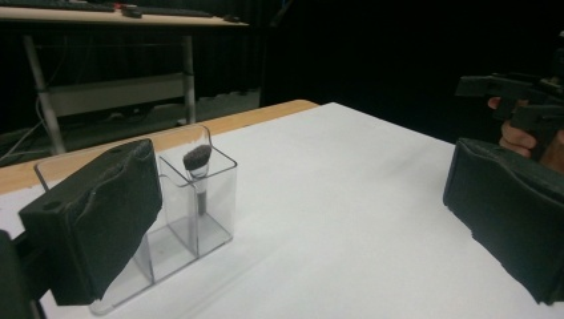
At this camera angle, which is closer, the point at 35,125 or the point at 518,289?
the point at 518,289

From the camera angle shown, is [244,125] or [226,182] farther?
[244,125]

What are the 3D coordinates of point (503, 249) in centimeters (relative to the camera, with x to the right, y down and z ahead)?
(5.5, 2.2, 7.1)

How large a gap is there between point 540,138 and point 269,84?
1.266 meters

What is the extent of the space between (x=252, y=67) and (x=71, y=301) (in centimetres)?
272.8

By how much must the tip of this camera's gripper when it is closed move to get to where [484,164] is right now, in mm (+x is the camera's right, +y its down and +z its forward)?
(44, -1, -35)

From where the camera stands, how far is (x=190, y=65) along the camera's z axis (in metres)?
1.744

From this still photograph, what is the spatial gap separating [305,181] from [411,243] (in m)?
0.151

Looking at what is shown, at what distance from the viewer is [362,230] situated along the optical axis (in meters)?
0.320

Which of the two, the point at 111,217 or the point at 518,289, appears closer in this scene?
the point at 111,217

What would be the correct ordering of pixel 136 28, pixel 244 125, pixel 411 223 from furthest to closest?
pixel 136 28
pixel 244 125
pixel 411 223

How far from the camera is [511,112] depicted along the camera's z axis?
370 mm

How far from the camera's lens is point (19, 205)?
0.966 ft

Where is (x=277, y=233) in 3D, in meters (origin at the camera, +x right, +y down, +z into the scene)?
(-0.005, 0.077, 0.302)

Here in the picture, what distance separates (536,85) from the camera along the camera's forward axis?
341 mm

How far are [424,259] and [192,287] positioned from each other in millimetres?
225

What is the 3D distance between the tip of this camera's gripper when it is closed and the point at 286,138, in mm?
399

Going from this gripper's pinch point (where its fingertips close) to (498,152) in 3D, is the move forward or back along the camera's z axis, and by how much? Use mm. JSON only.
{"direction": "back", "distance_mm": 34}

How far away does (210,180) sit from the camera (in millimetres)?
228

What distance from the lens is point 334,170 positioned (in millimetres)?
431

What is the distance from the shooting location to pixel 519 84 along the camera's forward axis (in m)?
0.347

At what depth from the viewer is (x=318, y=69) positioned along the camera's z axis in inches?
51.88

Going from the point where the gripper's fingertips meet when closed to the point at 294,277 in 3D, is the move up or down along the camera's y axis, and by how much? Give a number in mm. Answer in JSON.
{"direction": "down", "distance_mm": 102}

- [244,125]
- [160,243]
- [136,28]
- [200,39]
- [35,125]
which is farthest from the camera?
[200,39]

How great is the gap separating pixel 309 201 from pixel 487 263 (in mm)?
196

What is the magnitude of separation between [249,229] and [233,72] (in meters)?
2.409

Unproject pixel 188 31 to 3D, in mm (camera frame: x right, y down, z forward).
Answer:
(-382, -523, 1168)
